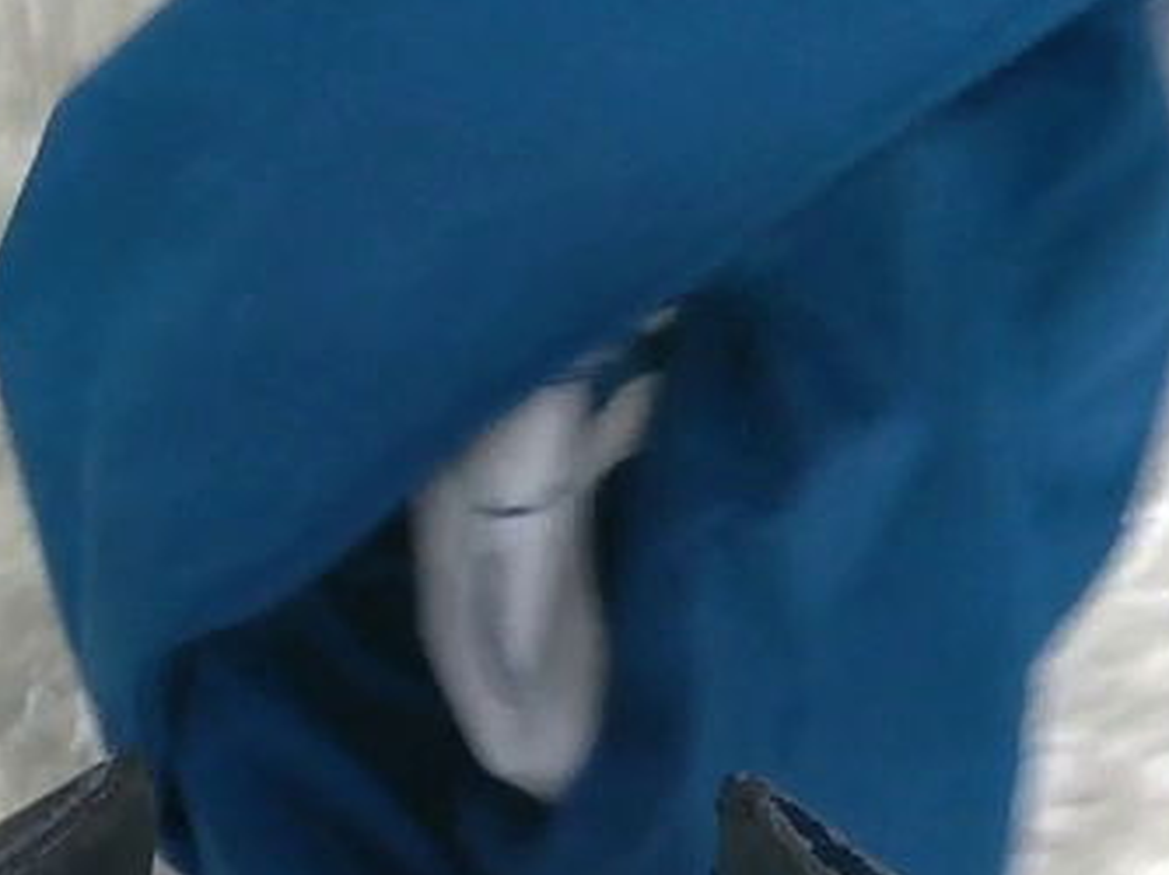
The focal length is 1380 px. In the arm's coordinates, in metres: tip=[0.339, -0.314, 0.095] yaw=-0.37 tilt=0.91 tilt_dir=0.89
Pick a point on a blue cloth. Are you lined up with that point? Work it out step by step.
Blue cloth: pixel (666, 138)
Spot straight below the gripper: (320, 753)
Offset right in the image ≈ 0.027 m
Offset up in the image ≈ 0.075 m
Image right, in the arm's axes = (cos(yaw), sin(yaw)) = (cos(-0.37), sin(-0.37)) = (0.932, -0.362)
Image up, in the arm's axes = (-sin(yaw), cos(yaw)) = (0.362, 0.932)
Move = offset right × image right + offset up × image up = 0.027 × (0.932, -0.362) + 0.075 × (0.362, 0.932) = (0.052, 0.060) m
Target = tip + move = (0.339, -0.314) + (0.052, 0.060) = (0.391, -0.254) m
Distance to move = √(0.052² + 0.060²) = 0.079 m
Lined up (within 0.02 m)? 0.079 ≥ 0.02, so no
